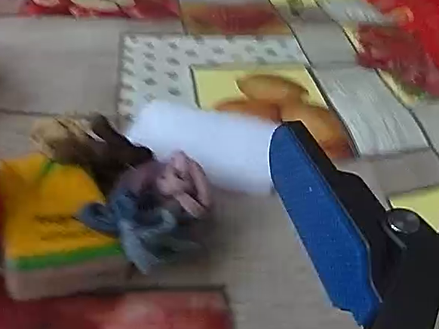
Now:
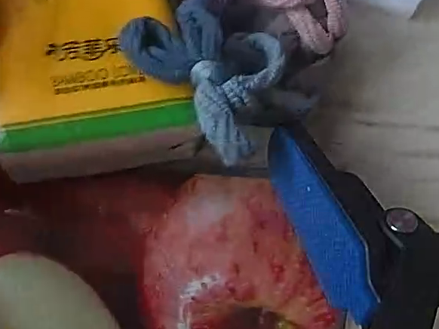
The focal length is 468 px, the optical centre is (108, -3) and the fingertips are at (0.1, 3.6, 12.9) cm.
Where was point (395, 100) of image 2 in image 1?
[257, 243]
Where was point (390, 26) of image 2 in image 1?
[252, 203]
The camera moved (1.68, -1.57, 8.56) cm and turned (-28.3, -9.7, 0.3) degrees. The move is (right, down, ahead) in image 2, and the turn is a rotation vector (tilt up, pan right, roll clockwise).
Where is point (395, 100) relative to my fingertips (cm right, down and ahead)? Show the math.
Same point in image 1: (257, 243)
Lens distortion: too large to triangulate
Depth by eye ≈ 11.7 cm
Right of the camera ≈ 8.5 cm
Down from the camera ≈ 3.0 cm
From the fingertips = (right, down, depth) - fingertips = (8.5, 3.0, 11.7) - (0.1, 3.6, 12.9) = (8.4, -0.6, -1.2) cm
Is that point where the fingertips would close? no
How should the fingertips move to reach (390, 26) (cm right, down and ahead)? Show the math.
Same point in image 1: (252, 203)
Lens distortion: too large to triangulate
Depth by eye ≈ 13.4 cm
Right of the camera ≈ 9.3 cm
Down from the camera ≈ 1.0 cm
From the fingertips = (right, down, depth) - fingertips = (9.3, 1.0, 13.4) - (0.1, 3.6, 12.9) = (9.2, -2.6, 0.5) cm
Is that point where the fingertips would close? no
